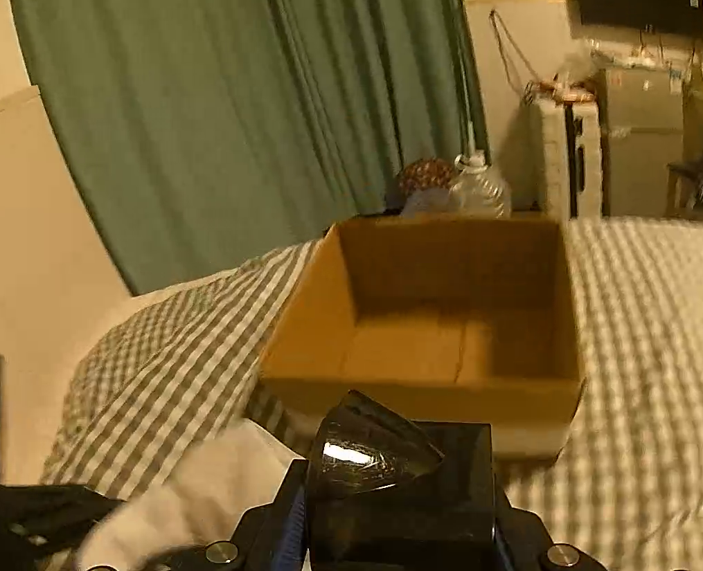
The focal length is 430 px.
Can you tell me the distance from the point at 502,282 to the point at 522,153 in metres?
1.984

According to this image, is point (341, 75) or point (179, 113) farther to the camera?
point (341, 75)

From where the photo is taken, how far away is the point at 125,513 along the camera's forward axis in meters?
0.158

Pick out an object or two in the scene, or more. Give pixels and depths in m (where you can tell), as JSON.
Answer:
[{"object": "water bottle", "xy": [478, 185]}, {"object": "sock", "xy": [192, 500], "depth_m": 0.172}]

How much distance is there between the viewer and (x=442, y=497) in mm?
87

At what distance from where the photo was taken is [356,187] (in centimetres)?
244.6

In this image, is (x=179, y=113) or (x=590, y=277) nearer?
(x=590, y=277)

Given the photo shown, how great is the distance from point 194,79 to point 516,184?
5.563ft

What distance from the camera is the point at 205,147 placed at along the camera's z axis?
134.5cm

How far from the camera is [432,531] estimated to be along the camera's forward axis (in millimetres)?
81

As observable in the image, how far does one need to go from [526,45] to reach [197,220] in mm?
1743

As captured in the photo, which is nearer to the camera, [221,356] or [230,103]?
[221,356]

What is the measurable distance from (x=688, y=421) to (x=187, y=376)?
1.433ft

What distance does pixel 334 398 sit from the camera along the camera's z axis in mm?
280

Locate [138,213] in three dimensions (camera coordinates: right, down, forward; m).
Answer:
(-0.572, -0.213, 1.042)

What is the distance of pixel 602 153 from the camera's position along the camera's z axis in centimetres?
164.3

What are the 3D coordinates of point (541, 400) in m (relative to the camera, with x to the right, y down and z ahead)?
(0.114, 0.066, 0.231)

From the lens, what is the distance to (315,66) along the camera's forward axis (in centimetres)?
209.6
